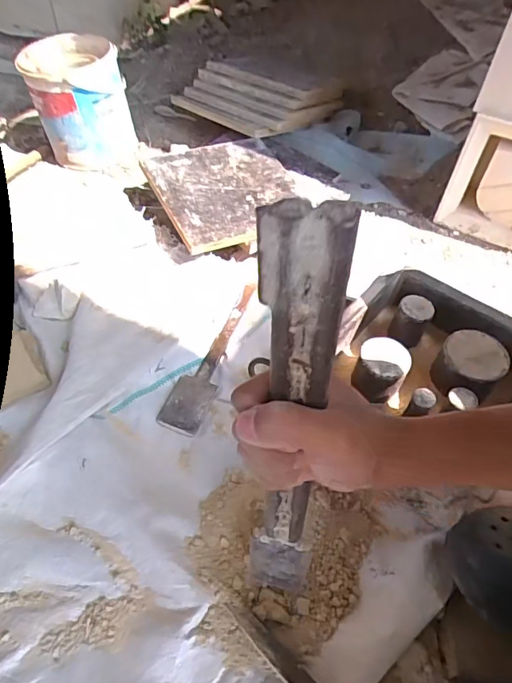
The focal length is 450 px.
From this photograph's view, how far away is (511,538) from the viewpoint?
17.70 inches

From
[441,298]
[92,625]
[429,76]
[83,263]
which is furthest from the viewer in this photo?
[429,76]

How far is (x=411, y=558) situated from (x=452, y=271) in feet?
1.552

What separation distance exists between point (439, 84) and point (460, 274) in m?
0.658

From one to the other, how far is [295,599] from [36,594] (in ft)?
0.894

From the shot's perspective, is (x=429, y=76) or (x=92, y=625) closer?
(x=92, y=625)

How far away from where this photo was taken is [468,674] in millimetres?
441

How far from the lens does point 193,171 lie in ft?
2.567

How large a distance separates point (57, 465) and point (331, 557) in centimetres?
33.3

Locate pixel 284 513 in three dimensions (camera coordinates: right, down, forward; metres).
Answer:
(0.021, 0.127, 0.335)

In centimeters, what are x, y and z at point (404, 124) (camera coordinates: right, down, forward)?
(33.4, -48.8, 102.1)

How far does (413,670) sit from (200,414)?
353 mm

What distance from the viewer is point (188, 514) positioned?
52.7 cm

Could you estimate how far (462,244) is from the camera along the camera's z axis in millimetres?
790

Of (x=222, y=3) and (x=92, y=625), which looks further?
(x=222, y=3)

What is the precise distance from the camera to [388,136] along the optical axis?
0.995 metres

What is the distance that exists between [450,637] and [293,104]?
88.2 cm

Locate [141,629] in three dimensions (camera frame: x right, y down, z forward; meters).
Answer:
(-0.116, 0.292, 0.460)

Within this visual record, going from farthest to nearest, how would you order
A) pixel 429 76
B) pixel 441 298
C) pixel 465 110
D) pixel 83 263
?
1. pixel 429 76
2. pixel 465 110
3. pixel 83 263
4. pixel 441 298

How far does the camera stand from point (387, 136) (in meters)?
0.997

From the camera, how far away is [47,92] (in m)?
0.763

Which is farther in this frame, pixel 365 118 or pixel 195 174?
pixel 365 118

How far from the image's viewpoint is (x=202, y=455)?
0.574 meters
